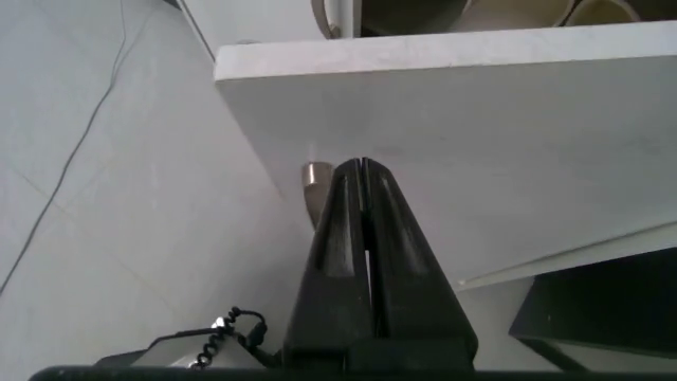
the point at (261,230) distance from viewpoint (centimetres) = 98
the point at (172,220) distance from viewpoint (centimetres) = 101
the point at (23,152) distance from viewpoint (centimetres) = 112
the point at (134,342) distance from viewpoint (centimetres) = 89
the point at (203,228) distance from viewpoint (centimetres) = 99
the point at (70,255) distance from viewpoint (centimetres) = 99
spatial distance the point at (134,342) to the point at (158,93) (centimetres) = 76
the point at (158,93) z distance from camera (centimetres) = 115
